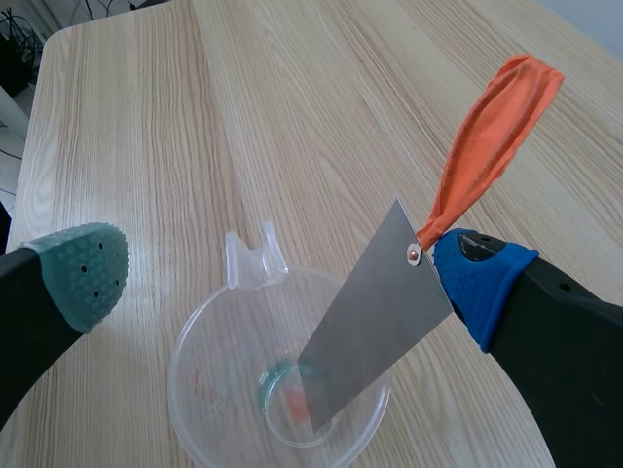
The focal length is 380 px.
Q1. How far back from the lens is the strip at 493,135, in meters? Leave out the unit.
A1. 0.094

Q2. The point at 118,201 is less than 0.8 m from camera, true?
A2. Yes.

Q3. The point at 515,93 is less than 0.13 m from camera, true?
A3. Yes.

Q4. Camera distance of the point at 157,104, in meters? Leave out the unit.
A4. 0.413

